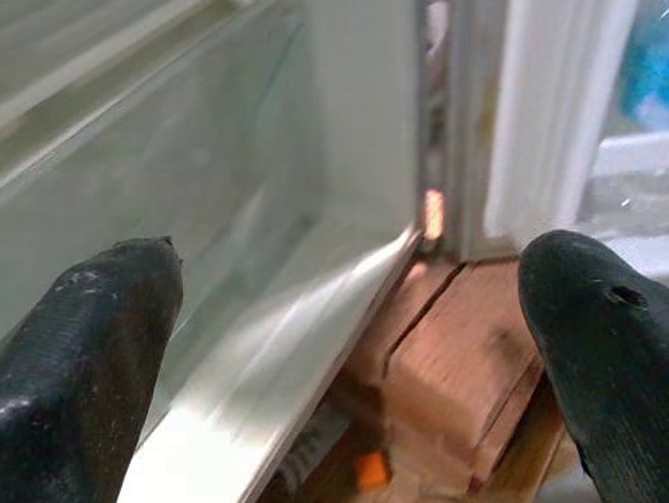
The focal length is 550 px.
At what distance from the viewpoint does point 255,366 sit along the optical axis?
396 millimetres

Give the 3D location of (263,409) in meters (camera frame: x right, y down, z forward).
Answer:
(-0.049, 0.109, 0.375)

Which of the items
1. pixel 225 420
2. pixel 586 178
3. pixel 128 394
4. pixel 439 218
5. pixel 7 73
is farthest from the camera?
pixel 439 218

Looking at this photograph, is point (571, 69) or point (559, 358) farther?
point (571, 69)

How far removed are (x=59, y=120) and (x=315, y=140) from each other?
0.234 meters

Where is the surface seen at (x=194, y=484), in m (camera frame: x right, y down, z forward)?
(-0.090, 0.148, 0.343)

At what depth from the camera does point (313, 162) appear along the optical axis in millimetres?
462

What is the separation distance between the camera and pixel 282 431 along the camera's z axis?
0.368 m

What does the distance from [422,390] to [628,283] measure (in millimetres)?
387

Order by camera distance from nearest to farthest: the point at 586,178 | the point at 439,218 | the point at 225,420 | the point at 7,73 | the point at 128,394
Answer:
the point at 128,394, the point at 7,73, the point at 586,178, the point at 225,420, the point at 439,218

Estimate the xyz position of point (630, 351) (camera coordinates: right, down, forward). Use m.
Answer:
(0.039, 0.013, 0.071)

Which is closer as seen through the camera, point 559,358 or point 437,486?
point 559,358

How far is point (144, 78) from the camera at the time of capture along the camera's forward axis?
277 mm

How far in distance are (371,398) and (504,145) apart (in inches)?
10.98

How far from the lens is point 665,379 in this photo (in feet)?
0.215

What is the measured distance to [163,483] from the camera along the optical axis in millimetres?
343

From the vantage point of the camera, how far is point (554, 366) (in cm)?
9.4

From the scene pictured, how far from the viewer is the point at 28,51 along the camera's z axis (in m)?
0.239

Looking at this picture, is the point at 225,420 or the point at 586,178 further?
the point at 225,420

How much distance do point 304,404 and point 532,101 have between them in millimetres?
249

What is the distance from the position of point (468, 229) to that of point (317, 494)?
32.1 centimetres

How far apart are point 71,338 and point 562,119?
29.3cm

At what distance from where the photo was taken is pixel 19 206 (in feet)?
0.795
